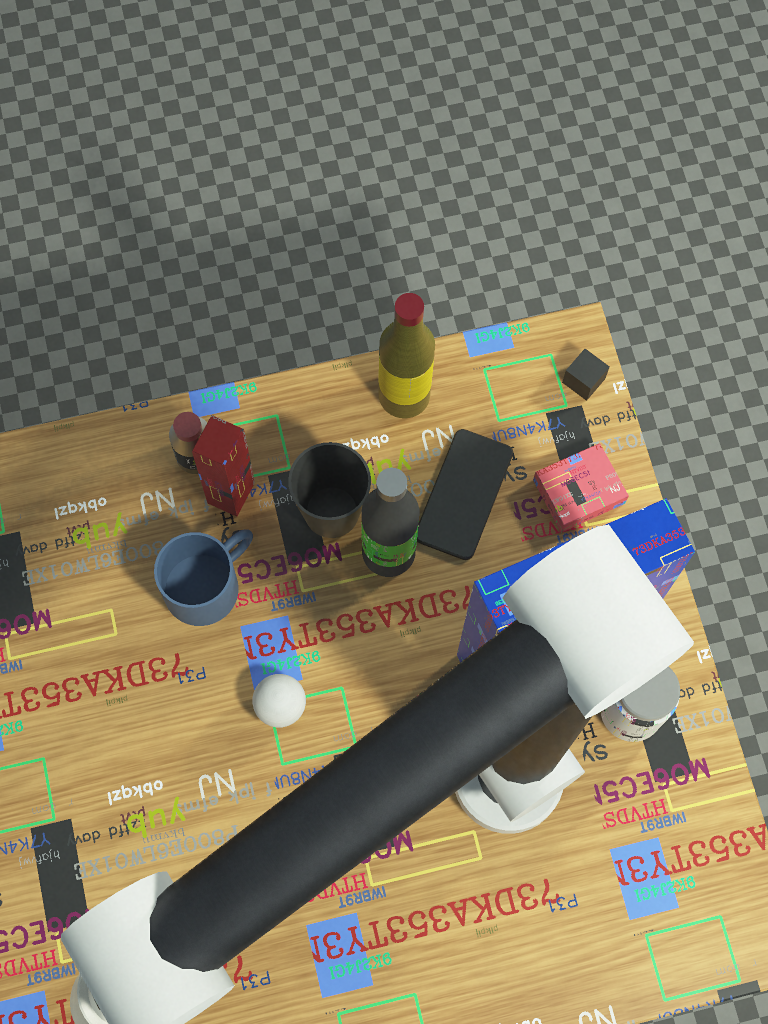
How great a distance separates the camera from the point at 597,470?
5.752 ft

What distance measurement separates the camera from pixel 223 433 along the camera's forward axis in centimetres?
161.4

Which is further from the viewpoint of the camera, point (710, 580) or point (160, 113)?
point (160, 113)

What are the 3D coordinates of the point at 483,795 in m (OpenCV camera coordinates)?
(0.104, 0.295, 1.631)

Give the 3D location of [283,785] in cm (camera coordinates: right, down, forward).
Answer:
(-10.7, 29.1, 166.7)

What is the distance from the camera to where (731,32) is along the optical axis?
9.345 feet

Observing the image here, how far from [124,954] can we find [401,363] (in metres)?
0.77

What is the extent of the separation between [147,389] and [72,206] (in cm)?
37.3

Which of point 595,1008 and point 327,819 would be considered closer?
point 327,819

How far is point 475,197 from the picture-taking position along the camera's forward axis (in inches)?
107.71

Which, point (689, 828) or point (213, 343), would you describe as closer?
point (689, 828)

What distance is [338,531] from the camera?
5.647ft

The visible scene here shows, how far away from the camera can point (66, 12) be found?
9.342 feet

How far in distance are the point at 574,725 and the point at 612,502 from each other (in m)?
0.56

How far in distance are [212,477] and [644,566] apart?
1.585 feet

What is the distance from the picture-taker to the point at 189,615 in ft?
5.51

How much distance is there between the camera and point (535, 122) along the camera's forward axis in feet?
9.14
